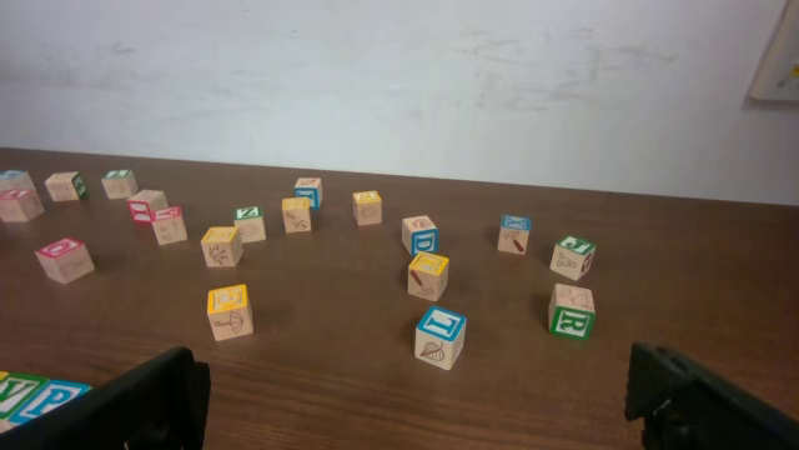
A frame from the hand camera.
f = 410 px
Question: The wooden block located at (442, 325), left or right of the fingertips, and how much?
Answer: right: 3.4cm

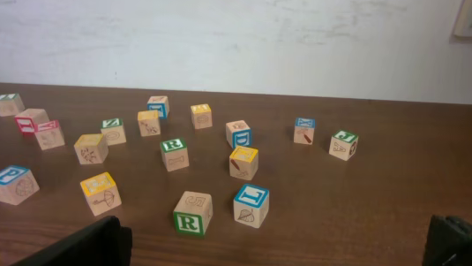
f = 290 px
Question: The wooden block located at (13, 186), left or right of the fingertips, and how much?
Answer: left: 28.4cm

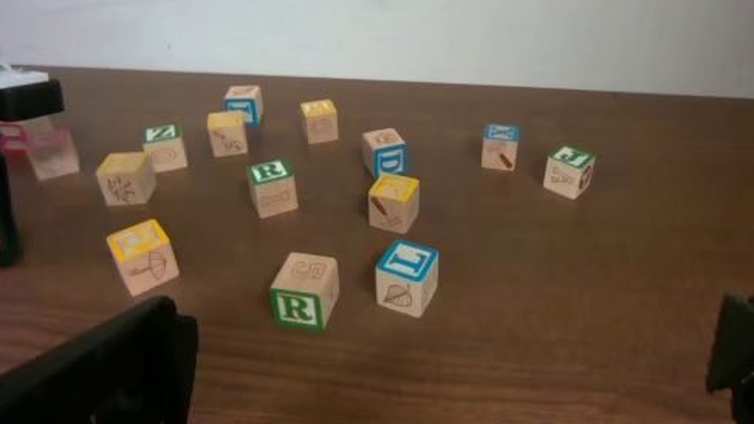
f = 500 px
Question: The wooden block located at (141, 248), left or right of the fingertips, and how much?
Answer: left: 17.9cm

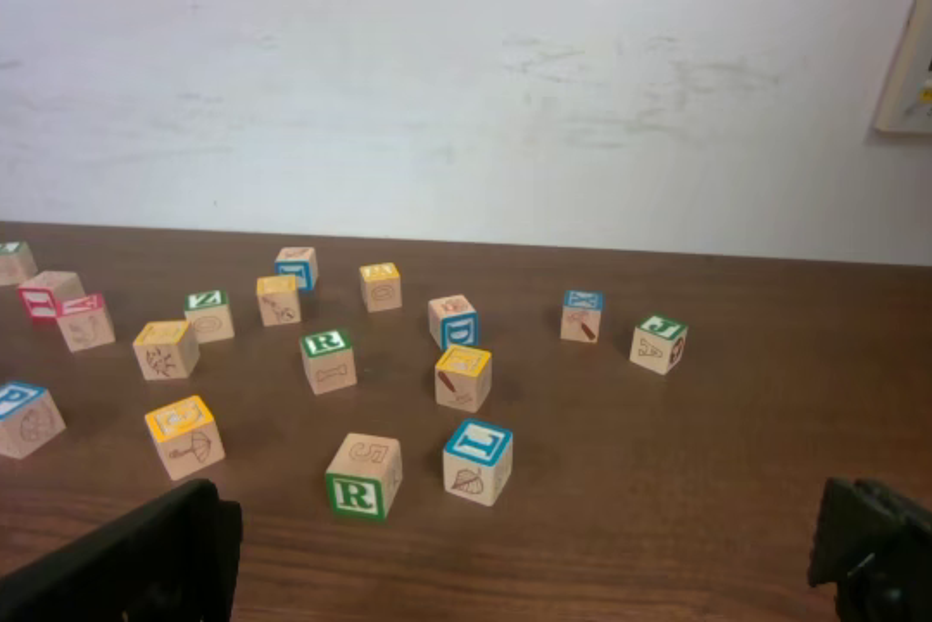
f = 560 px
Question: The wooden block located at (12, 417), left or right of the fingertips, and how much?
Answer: left: 28.2cm

